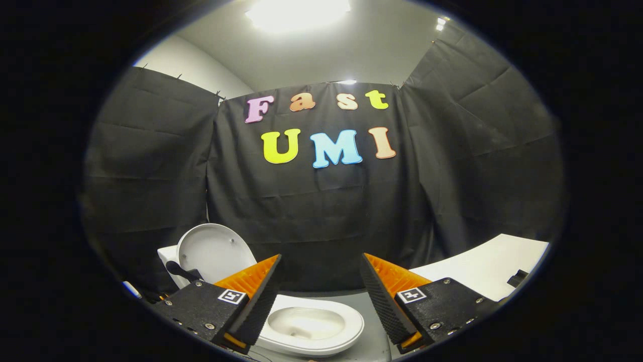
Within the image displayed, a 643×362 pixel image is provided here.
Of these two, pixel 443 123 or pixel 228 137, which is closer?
pixel 443 123

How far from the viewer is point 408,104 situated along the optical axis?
1.07m

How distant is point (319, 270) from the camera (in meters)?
1.00

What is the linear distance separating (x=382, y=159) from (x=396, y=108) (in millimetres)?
603

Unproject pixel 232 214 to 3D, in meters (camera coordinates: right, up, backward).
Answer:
(-0.696, -0.231, -1.063)

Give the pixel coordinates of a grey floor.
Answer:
(374, 334)

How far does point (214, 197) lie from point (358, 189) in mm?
1067

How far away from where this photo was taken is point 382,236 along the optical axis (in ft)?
3.31

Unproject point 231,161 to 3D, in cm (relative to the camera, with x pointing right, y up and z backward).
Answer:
(-74.9, 24.0, -113.0)

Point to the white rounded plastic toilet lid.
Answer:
[213, 251]

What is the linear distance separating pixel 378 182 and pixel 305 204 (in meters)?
0.51

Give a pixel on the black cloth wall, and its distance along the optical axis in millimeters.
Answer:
[321, 216], 1042 millimeters

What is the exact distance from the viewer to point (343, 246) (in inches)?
39.56

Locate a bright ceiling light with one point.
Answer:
(296, 12)

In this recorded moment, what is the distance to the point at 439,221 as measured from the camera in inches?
29.89

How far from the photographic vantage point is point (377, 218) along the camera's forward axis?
102.6 centimetres

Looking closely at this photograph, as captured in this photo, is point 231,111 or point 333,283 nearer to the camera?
point 333,283

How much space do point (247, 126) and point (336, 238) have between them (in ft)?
4.09

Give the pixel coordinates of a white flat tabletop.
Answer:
(482, 266)

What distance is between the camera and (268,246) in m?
1.03

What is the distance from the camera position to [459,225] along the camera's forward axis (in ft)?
2.08

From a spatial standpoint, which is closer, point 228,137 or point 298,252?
point 298,252
